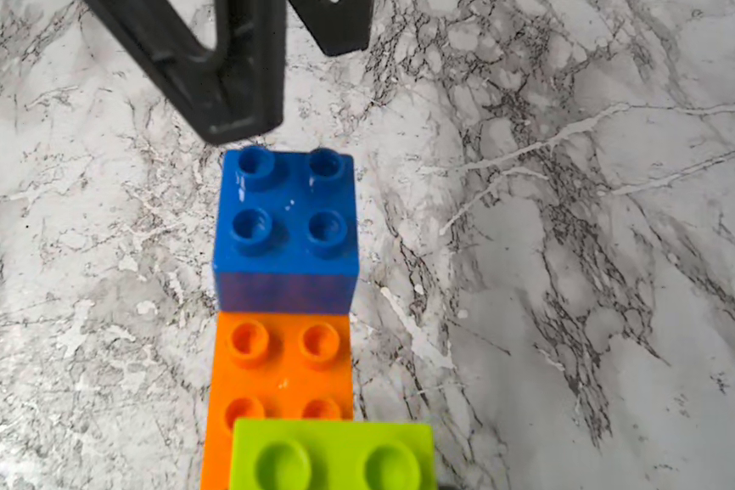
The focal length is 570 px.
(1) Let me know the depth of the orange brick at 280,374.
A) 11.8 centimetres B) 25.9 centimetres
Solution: A)
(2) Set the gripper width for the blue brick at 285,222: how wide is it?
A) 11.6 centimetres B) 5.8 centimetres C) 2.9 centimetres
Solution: C)
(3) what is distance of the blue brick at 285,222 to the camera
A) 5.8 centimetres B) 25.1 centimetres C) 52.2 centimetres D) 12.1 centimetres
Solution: D)
